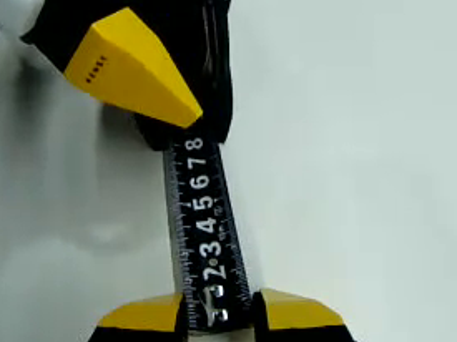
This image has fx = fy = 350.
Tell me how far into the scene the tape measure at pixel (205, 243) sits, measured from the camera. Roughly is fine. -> Roughly 12cm.
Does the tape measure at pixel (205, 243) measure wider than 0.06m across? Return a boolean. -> False
